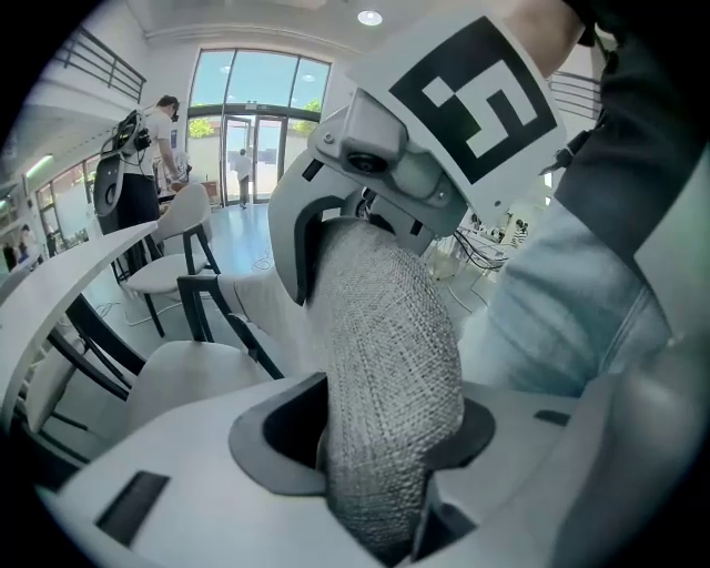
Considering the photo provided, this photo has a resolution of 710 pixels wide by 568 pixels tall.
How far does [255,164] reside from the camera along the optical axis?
339.9cm

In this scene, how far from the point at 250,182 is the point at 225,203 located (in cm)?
88.6

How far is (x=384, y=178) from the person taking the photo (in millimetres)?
94

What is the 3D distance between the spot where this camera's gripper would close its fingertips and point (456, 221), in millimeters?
123

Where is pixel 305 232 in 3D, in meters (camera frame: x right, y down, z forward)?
(-0.038, -0.038, 0.113)

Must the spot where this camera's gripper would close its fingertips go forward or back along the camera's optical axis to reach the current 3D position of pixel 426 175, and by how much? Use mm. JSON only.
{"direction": "back", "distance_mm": 22}

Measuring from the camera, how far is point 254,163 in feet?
11.050

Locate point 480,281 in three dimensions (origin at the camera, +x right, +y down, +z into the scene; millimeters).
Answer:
(1717, -55, 2044)

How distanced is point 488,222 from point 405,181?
0.203 ft

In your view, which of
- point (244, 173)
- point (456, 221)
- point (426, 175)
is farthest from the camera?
point (244, 173)

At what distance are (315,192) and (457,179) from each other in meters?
0.090

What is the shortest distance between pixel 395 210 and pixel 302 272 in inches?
3.26

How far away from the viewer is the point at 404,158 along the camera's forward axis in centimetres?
8.1

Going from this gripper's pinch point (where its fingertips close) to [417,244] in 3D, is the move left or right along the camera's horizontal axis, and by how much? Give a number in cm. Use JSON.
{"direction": "right", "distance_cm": 3.7}

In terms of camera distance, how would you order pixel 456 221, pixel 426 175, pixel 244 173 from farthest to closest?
pixel 244 173
pixel 456 221
pixel 426 175

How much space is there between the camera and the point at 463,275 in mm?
2075

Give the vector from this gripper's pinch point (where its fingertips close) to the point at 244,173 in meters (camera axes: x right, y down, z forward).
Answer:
(-3.032, -3.007, 3.282)

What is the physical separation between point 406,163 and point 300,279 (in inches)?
4.18

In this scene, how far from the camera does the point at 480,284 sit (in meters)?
1.974

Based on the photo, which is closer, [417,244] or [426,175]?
[426,175]

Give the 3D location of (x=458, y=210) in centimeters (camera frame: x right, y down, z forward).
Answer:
(7.6, -5.7, 10.9)

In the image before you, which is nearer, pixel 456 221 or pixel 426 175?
pixel 426 175

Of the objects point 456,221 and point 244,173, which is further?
point 244,173

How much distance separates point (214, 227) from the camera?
239.9 cm

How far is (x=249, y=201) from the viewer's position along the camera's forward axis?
3853 mm

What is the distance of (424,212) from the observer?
0.109 meters

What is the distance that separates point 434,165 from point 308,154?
0.269 ft
